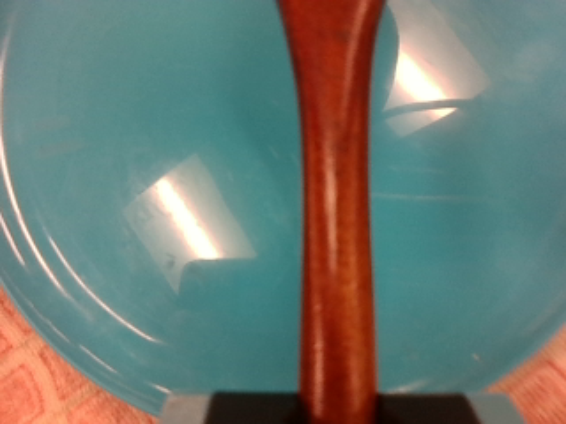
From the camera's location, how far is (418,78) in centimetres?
13.8

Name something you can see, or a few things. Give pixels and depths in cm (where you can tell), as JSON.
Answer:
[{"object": "spoon handle", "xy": [331, 195]}, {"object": "plate", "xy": [142, 212], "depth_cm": 14.3}]

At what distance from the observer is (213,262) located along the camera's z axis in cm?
14.0

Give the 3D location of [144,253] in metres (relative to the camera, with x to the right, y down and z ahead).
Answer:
(-0.039, 0.011, 0.142)

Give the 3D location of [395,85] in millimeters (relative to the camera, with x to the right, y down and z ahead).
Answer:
(26, -32, 139)

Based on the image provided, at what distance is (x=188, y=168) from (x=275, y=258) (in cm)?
3.3

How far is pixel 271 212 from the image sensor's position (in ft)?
0.457

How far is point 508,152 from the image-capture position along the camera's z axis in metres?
0.135

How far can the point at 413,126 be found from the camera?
0.452ft

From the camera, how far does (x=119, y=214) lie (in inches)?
5.65

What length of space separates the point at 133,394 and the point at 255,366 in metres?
0.032

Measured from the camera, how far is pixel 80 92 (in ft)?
0.485

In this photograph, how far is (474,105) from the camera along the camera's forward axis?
13.7 centimetres

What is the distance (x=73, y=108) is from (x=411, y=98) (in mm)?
90

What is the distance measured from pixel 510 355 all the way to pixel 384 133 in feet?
0.205
